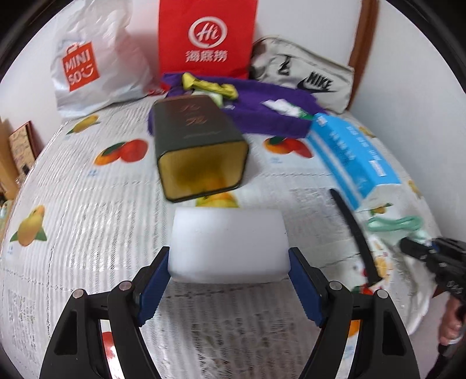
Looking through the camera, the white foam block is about 11.0 centimeters away.
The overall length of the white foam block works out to 7.7 centimeters.
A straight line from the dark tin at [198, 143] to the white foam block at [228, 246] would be 8.0 centimeters long.
